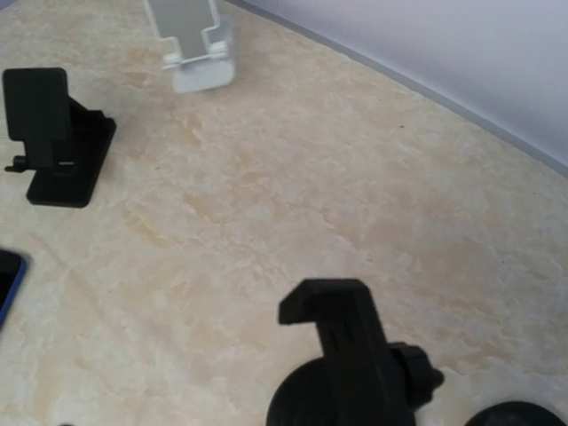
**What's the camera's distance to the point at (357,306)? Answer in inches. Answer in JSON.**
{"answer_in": 5.8}

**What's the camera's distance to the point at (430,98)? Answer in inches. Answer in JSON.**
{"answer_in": 20.1}

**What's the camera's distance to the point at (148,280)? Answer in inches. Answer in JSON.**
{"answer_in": 15.2}

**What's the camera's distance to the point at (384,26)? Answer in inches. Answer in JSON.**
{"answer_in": 20.4}

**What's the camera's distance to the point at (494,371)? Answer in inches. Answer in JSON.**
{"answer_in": 13.5}

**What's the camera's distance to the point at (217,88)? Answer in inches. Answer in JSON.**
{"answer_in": 20.2}

